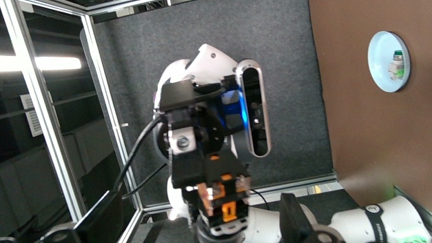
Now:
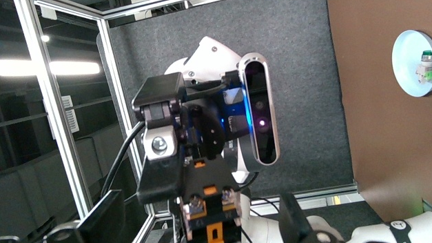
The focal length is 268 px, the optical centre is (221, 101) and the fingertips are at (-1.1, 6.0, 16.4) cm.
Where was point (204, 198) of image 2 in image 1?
[222, 182]
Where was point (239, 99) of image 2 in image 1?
[235, 100]
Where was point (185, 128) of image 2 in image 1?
[200, 127]
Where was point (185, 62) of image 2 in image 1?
[187, 66]
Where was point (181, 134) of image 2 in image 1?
[198, 133]
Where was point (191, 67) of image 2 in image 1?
[192, 71]
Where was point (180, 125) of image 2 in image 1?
[197, 125]
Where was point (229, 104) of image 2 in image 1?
[226, 104]
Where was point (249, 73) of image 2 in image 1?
[246, 78]
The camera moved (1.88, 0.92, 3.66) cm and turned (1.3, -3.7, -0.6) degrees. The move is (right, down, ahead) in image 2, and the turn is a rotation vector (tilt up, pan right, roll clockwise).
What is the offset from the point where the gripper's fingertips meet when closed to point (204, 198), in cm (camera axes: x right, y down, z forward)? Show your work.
Match in image 1: (222, 182)
Lens distortion: small
Corrected for the turn = (222, 182) rotated by (-1.3, 3.7, 0.6) degrees = (239, 189)
Shift in x = 239 - 204 = 35 px
Pixels from centre = 239 - 221 = 18 px
Depth = (focal length * move right - pixels from centre * move ahead) / shift = (268 * 1.88 - 18 * 3.66) / 35 = (503.84 - 65.88) / 35 = 437.96 / 35 = 12.5 cm
Right of the camera = (x - centre x) * depth / focal length = (204 - 221) * 12.5 / 268 = -0.8 cm
Down from the camera = (y - centre y) * depth / focal length = (198 - 101) * 12.5 / 268 = 4.5 cm
Offset = (right, down, depth) - fingertips = (-0.8, 4.5, 12.5) - (-1.1, 6.0, 16.4) = (0.3, -1.5, -3.9) cm
Between the fingers? no
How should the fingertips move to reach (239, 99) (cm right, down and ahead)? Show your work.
Match in image 1: (235, 100)
Lens distortion: small, but the parallax is too slight for a reliable depth
Estimated depth ~ 27.9 cm
Right of the camera = (x - centre x) * depth / focal length = (239 - 221) * 27.9 / 268 = 1.9 cm
Down from the camera = (y - centre y) * depth / focal length = (99 - 101) * 27.9 / 268 = -0.2 cm
Offset = (right, down, depth) - fingertips = (1.9, -0.2, 27.9) - (-1.1, 6.0, 16.4) = (3.0, -6.2, 11.5) cm
Between the fingers? no
